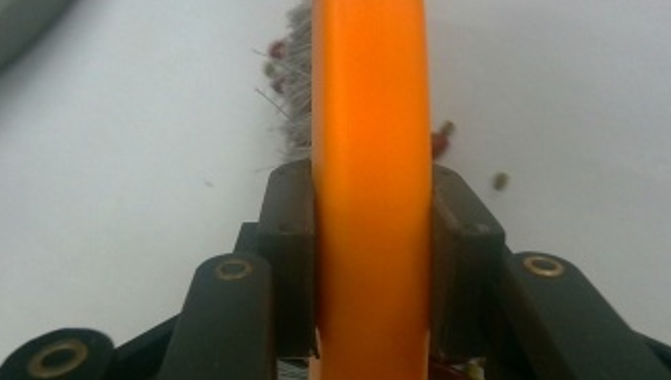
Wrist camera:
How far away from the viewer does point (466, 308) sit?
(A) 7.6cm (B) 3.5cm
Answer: A
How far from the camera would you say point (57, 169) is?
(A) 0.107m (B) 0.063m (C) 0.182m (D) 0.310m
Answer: C
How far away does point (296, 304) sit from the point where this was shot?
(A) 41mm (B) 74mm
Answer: B
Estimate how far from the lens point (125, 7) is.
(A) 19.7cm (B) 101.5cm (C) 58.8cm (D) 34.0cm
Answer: A
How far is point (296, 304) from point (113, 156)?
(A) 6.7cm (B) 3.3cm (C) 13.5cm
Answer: C
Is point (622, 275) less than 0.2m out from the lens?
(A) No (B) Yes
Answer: B
